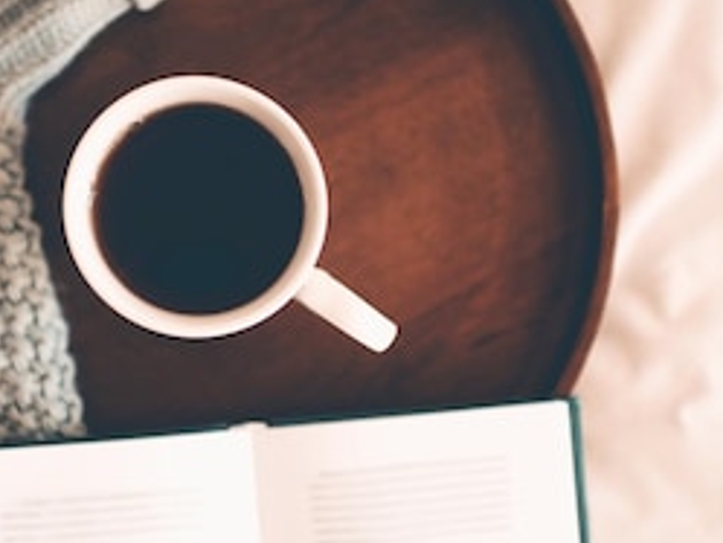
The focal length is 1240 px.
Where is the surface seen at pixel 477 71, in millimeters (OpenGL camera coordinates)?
(58, 103, -648)

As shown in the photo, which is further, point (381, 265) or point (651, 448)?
point (651, 448)

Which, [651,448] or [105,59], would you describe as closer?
[105,59]

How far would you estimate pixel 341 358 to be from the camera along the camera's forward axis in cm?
63

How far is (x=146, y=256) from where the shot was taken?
583 mm

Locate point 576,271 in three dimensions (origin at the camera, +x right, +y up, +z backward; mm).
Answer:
(108, 0, -649)

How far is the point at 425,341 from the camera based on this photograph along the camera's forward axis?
25.2 inches

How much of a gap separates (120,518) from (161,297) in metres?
0.12

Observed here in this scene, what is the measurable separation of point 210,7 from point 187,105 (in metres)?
0.08

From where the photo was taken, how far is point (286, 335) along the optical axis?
63 cm

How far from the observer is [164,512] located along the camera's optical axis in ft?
1.99

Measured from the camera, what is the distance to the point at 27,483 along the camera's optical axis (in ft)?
1.95

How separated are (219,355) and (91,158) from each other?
12 cm

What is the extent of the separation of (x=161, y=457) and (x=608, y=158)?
0.89 feet

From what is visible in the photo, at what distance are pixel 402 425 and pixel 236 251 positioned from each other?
0.12 meters

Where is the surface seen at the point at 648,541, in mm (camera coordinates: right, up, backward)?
(168, -160, -753)

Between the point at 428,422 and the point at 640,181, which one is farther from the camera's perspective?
the point at 640,181

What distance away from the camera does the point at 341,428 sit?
0.62m

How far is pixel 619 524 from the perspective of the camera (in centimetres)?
75

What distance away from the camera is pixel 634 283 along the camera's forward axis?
756 millimetres

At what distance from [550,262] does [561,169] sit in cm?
5
